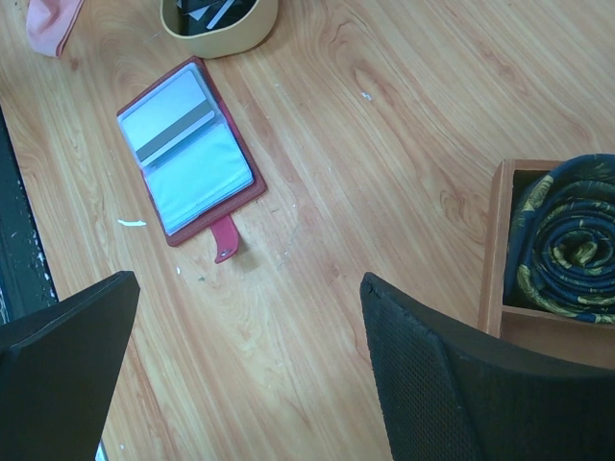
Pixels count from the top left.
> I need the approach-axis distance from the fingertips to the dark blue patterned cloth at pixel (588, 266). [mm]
51
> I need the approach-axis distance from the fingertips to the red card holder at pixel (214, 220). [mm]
158
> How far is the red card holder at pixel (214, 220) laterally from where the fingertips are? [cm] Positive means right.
-3.5
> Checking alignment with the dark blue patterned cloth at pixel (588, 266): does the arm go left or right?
right
